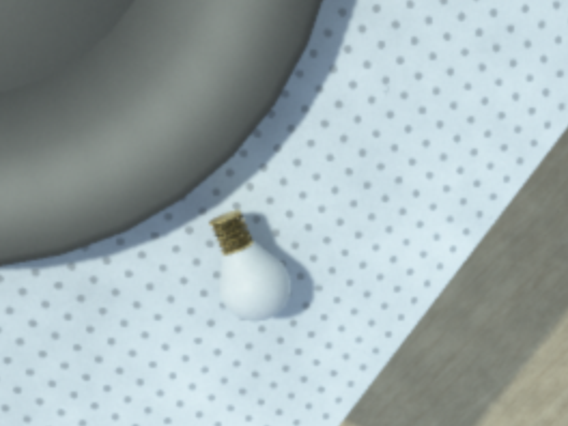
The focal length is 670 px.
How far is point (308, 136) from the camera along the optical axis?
9.43 inches

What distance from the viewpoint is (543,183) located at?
96.0 cm

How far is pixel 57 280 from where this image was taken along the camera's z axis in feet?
0.809

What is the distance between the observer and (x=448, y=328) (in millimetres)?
996

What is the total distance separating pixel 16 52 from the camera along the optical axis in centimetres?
23.0

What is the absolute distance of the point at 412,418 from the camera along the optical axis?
1.022 metres

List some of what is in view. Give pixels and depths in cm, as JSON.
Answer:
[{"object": "bulb", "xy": [248, 272], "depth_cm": 22.5}]
